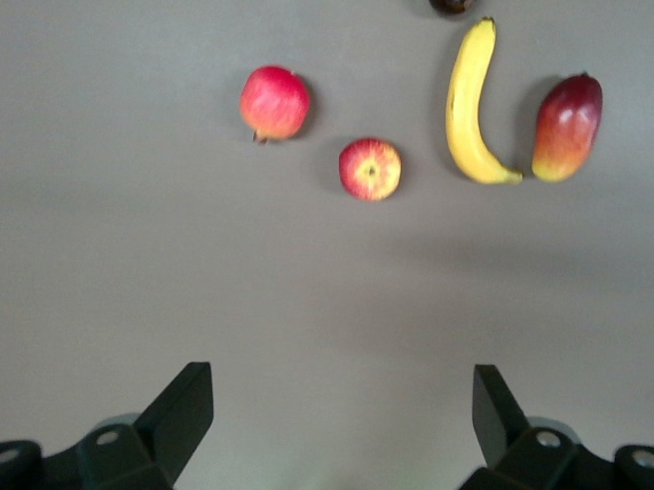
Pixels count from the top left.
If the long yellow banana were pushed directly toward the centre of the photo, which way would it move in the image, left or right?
Left.
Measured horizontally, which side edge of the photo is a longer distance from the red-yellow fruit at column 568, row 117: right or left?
Left.
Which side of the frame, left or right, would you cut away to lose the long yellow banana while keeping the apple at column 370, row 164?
Right.
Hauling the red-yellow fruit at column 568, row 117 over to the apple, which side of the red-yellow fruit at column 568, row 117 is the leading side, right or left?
Left.
